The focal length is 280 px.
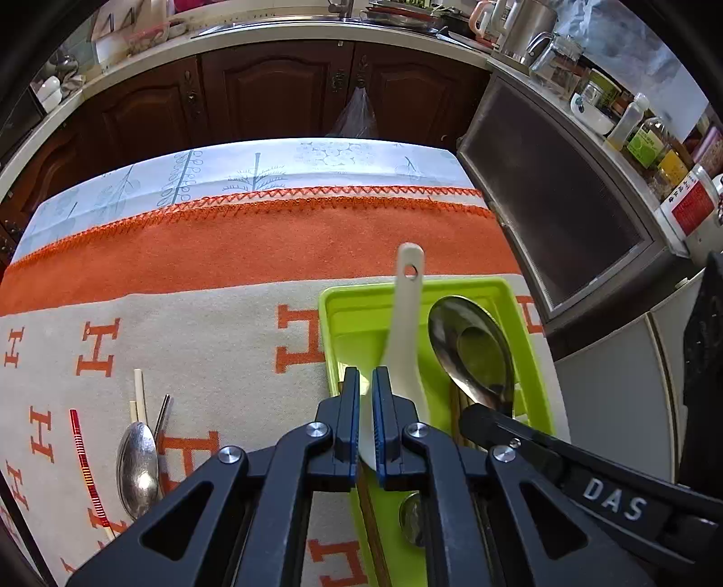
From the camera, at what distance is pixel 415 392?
5.41 inches

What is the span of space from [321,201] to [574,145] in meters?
0.518

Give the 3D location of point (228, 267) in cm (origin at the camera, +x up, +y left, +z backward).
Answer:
(2.9, 9.5, -18.4)

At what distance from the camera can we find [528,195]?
51.2 centimetres

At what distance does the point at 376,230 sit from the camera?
21.9 centimetres

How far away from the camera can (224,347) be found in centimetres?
15.9

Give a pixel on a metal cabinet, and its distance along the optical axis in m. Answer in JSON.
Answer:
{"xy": [556, 216], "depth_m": 0.451}

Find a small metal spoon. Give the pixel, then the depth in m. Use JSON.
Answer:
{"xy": [411, 519], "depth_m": 0.117}

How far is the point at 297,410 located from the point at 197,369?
6.9 centimetres

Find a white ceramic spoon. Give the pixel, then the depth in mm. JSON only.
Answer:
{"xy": [404, 325], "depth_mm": 136}

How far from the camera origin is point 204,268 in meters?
0.180

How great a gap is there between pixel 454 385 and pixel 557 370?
1.707ft

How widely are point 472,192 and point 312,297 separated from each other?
0.705 ft

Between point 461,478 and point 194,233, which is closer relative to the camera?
point 461,478

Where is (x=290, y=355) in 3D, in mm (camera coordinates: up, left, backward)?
(-30, 42, -164)

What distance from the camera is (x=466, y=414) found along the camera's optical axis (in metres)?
0.126

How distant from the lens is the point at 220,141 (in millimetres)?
575

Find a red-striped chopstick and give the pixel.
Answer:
(83, 456)

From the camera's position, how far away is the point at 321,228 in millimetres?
211

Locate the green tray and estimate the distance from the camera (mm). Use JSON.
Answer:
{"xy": [357, 312], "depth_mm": 152}

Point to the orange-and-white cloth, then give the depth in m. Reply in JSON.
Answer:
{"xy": [204, 342], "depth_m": 0.157}

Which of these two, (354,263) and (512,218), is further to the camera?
(512,218)
